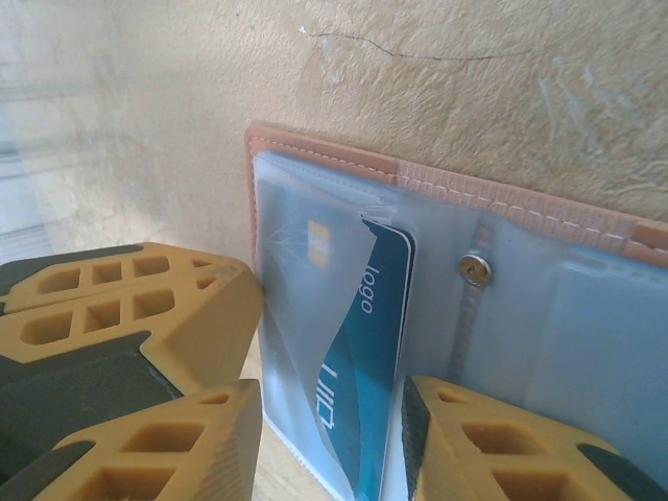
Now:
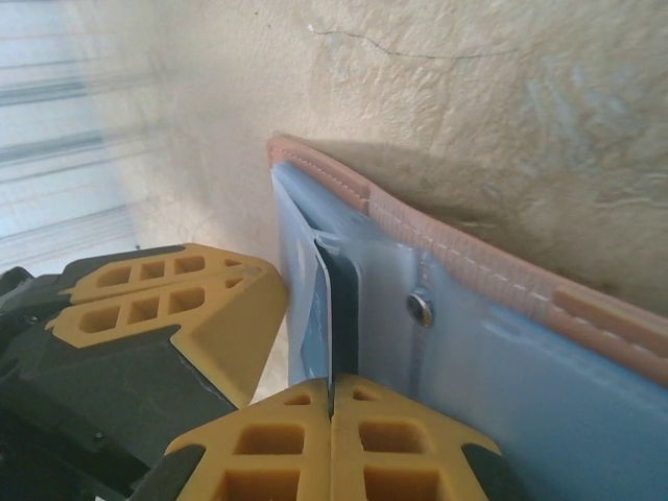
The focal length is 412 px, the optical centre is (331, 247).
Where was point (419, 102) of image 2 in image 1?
[422, 102]
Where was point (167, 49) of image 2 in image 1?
[119, 52]
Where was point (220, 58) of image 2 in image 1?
[188, 61]
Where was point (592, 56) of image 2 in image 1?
[602, 57]
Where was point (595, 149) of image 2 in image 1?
[603, 141]
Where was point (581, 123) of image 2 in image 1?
[590, 118]
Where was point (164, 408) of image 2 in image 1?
hidden
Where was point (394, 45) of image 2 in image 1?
[397, 47]
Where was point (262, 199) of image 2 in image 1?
[230, 207]
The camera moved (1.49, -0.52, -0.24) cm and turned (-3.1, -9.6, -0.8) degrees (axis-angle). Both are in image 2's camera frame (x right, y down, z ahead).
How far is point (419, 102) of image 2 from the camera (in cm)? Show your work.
Match in image 1: (422, 102)
Lens distortion: small
Without the rotation = (422, 102) rotated by (3.1, 9.6, 0.8) degrees = (503, 70)
Shift in x = 503 − 419 = 84 px
Pixels from centre = 503 − 331 = 172 px
Depth = (focal length × move right − pixels from centre × move ahead) ÷ shift = (412 × 1.49 − 172 × (-0.24)) ÷ 84 = (613.88 − (-41.28)) ÷ 84 = 655.16 ÷ 84 = 7.8 cm
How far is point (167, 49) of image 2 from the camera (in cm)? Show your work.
Match in image 1: (119, 52)
Lens distortion: small
Without the rotation = (119, 52) rotated by (3.1, 9.6, 0.8) degrees = (198, 36)
Shift in x = 198 − 167 = 31 px
Pixels from centre = 198 − 331 = -133 px
Depth = (focal length × move right − pixels from centre × move ahead) ÷ shift = (412 × 1.49 − (-133) × (-0.24)) ÷ 31 = (613.88 − 31.92) ÷ 31 = 581.96 ÷ 31 = 18.8 cm
